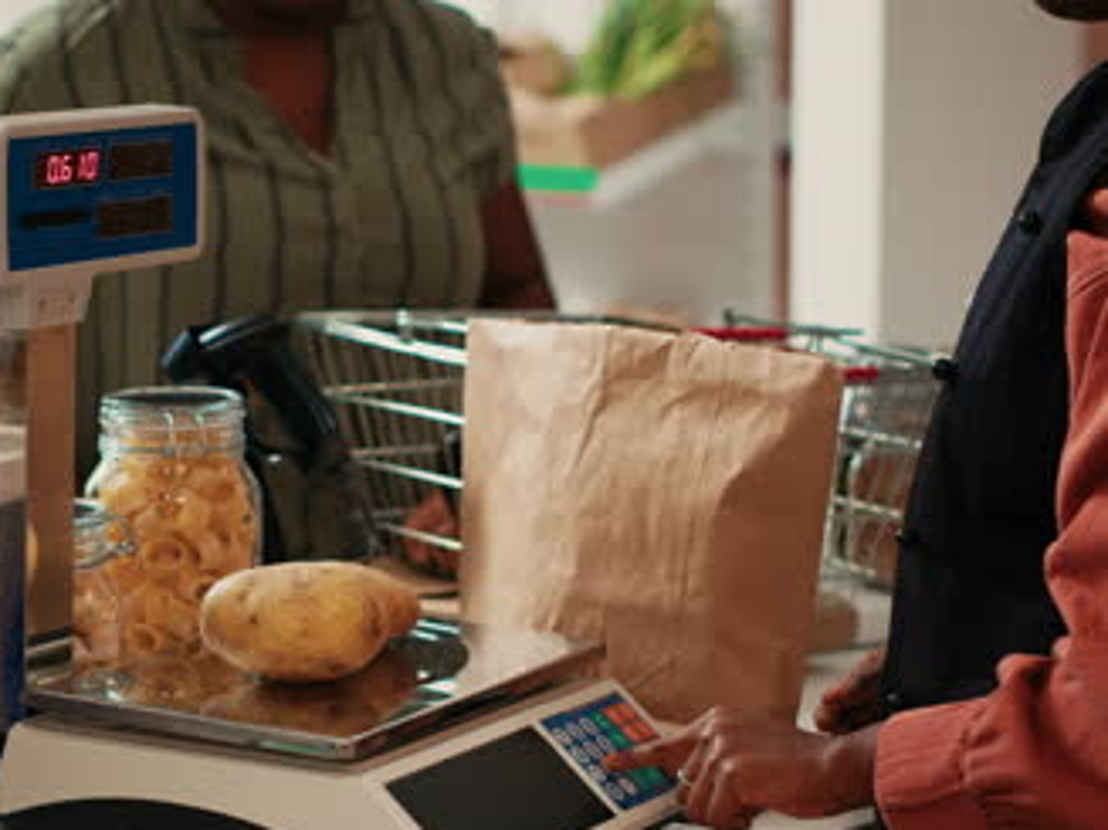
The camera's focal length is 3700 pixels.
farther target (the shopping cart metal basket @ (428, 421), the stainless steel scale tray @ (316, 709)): the shopping cart metal basket
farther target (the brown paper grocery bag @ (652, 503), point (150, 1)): point (150, 1)
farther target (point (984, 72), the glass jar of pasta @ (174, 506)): point (984, 72)
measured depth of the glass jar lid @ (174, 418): 2.43 meters
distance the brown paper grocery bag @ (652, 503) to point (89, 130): 0.46 meters
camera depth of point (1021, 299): 2.20 meters
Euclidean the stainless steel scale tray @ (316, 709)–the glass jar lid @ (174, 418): 0.25 meters
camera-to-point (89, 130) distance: 2.31 meters
